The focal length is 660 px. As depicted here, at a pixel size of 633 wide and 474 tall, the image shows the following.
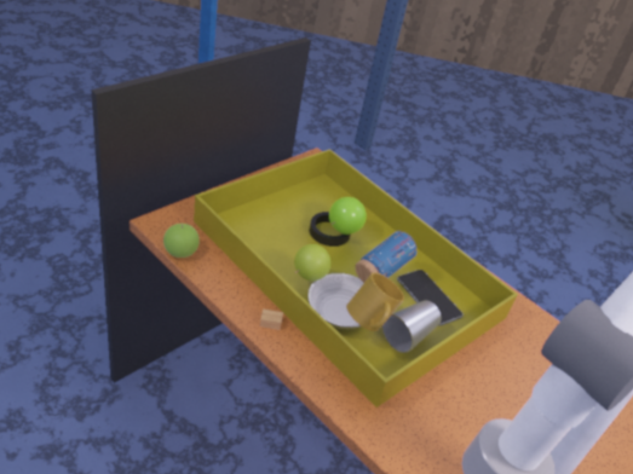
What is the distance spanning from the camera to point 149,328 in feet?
6.27

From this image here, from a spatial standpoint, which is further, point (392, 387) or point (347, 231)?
point (347, 231)

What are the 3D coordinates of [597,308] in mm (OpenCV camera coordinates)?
(236, 60, 552)

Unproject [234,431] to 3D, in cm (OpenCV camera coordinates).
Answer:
(-23.5, 55.5, 188.7)

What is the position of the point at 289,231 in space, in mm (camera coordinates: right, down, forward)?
(-61, -13, 1517)

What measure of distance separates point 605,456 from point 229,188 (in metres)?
0.93

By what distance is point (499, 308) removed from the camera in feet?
4.39

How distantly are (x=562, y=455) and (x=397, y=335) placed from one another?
443 millimetres

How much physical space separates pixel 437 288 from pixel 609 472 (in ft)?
1.58

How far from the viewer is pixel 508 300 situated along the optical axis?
135.0cm

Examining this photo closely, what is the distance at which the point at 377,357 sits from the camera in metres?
1.27

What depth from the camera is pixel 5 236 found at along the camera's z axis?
91.66 inches

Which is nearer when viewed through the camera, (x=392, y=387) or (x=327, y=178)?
(x=392, y=387)

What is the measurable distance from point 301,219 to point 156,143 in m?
0.38

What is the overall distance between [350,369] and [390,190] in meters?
1.78

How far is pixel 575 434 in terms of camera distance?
898 millimetres

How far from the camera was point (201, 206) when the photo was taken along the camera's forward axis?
1.44 metres

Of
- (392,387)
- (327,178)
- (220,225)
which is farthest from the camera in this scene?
(327,178)

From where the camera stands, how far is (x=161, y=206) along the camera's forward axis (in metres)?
1.65

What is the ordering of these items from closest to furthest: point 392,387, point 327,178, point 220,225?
point 392,387, point 220,225, point 327,178

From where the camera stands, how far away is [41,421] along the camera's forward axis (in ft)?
5.96

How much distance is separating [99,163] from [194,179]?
0.29m
